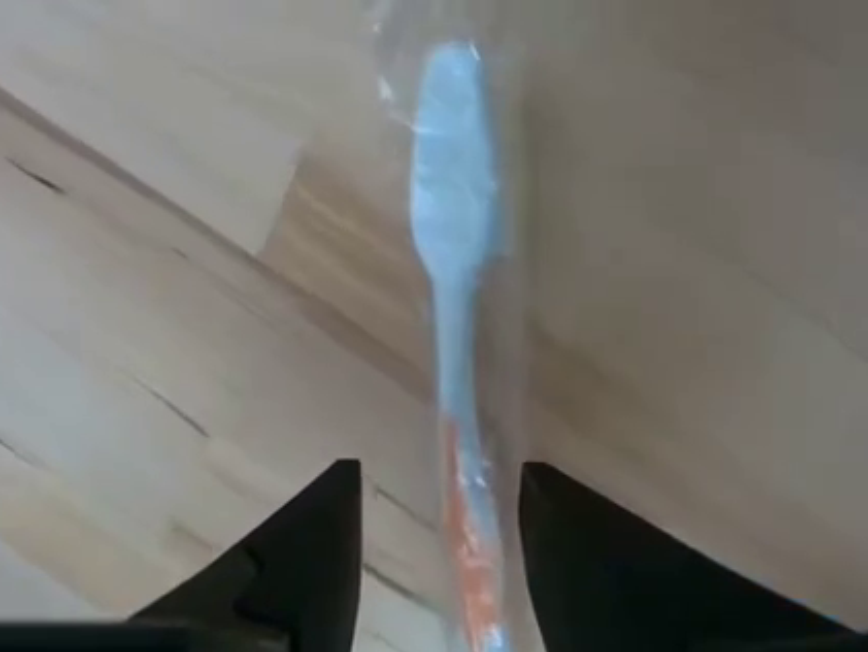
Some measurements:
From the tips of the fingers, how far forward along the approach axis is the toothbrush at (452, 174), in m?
That'd be 0.016 meters.

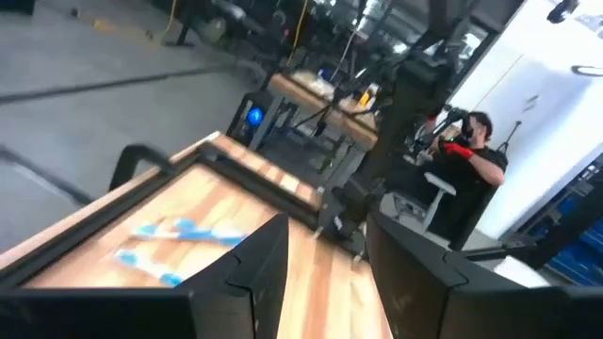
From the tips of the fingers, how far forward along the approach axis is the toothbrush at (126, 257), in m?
That'd be 0.244 meters.

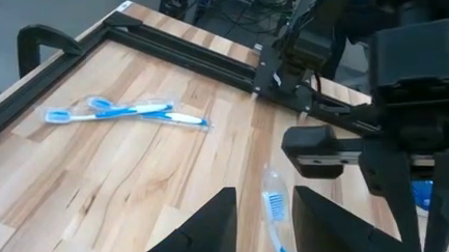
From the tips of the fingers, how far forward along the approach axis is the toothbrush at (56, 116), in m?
That'd be 0.354 meters.

